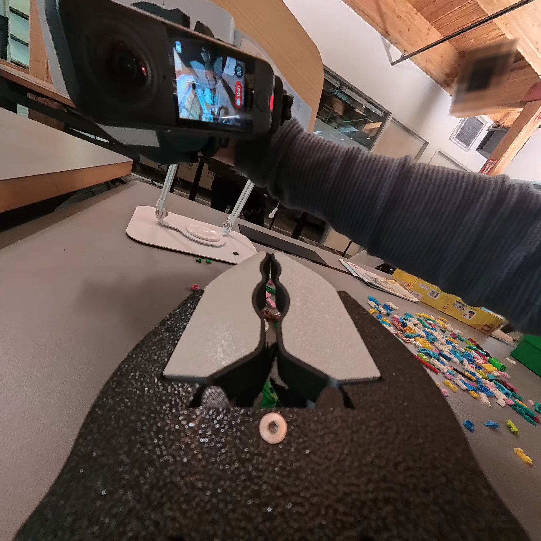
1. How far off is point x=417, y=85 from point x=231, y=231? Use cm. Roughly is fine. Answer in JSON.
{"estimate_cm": 480}
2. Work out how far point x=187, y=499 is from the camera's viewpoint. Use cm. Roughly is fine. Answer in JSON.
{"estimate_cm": 4}
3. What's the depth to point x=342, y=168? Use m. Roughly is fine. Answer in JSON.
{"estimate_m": 0.20}
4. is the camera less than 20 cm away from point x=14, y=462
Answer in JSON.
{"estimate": true}
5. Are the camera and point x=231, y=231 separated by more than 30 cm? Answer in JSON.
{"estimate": true}
